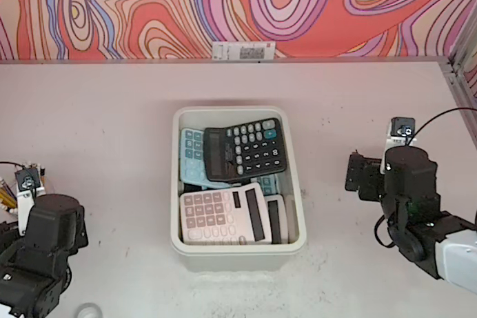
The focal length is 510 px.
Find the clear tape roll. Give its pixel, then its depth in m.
(87, 316), 0.849 m
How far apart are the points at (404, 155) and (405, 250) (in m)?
0.13
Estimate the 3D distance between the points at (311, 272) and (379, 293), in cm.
12.1
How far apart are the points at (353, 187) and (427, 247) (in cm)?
22.2
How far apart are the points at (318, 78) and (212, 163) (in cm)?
39.8
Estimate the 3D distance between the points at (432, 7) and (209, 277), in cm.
79.3
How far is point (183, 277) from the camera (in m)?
0.90
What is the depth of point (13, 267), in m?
0.64
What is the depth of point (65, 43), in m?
1.23
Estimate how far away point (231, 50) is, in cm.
123.0
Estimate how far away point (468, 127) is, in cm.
111.9
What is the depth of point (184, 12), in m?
1.16
